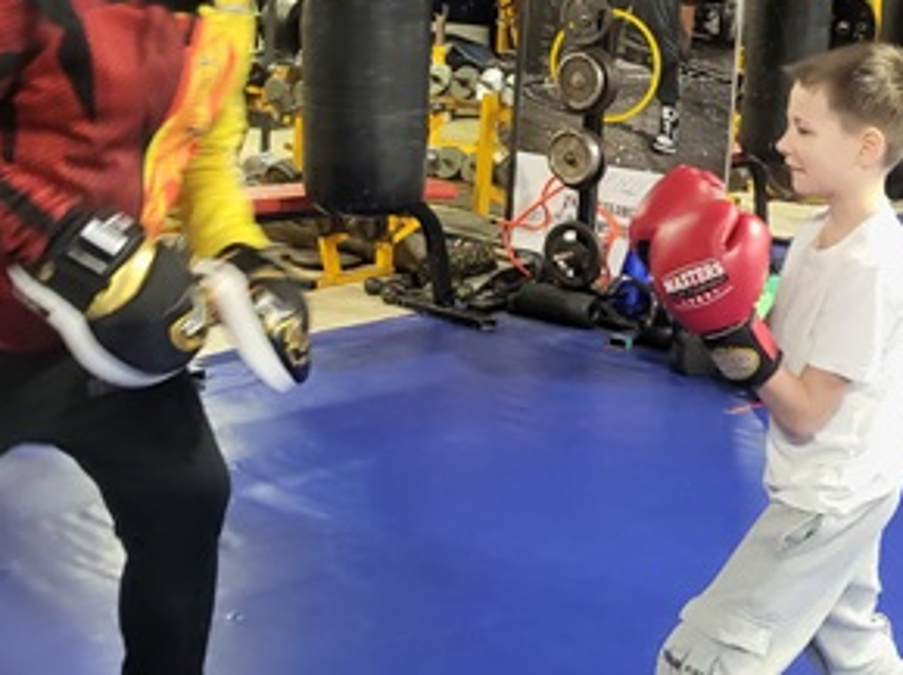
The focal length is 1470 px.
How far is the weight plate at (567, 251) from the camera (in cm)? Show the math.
Endpoints: (572, 219), (572, 289)
Physical span: about 27.4 cm
Span in the image = 289 - 219 = 70 px
Depth = focal length * physical span / span in the image = 1470 * 27.4 / 70 = 575.4 cm
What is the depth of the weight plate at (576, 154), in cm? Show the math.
Endpoints: (575, 129), (575, 188)
Physical span: about 22.6 cm
Span in the image = 188 - 129 = 59 px
Depth = focal length * physical span / span in the image = 1470 * 22.6 / 59 = 563.1 cm
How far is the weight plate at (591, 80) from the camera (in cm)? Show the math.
Endpoints: (588, 47), (588, 112)
Physical span: about 24.2 cm
Span in the image = 112 - 47 = 65 px
Depth = focal length * physical span / span in the image = 1470 * 24.2 / 65 = 547.3 cm
